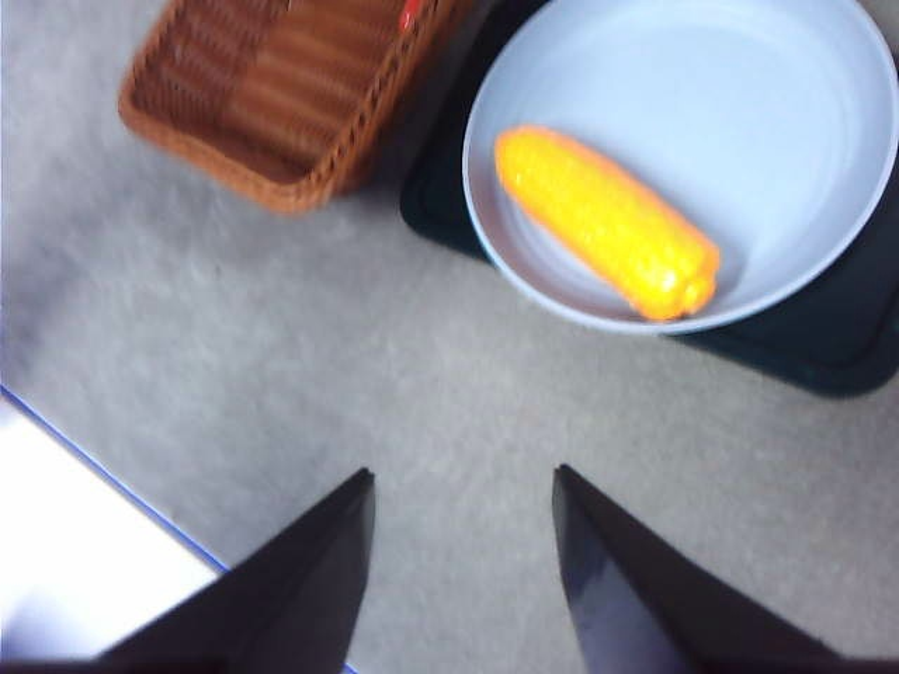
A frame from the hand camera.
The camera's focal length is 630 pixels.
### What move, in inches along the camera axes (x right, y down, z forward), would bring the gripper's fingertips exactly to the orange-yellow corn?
[2.6, -3.2, 6.5]

